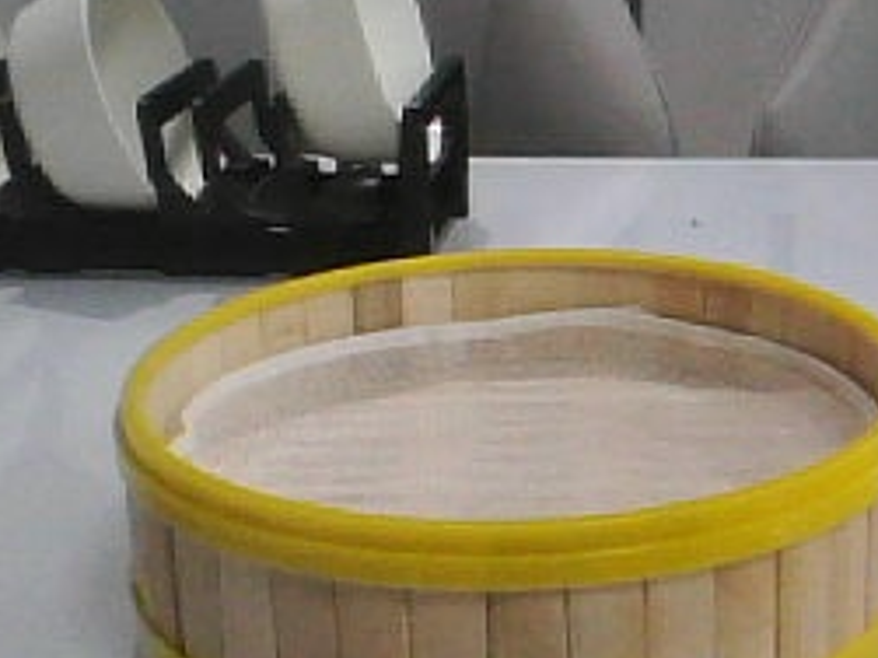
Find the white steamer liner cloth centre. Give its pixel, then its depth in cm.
(463, 418), 54.3 cm
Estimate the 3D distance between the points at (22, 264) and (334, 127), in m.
0.153
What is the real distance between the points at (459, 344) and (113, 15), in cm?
34.5
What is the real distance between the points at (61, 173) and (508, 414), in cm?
31.0
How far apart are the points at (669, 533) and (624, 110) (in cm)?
64.8
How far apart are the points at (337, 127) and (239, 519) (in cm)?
38.4
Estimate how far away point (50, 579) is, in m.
0.511
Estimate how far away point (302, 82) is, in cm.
73.2
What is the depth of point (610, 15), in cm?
103.0
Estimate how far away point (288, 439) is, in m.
0.524
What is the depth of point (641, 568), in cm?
38.6
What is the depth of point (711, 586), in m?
0.394
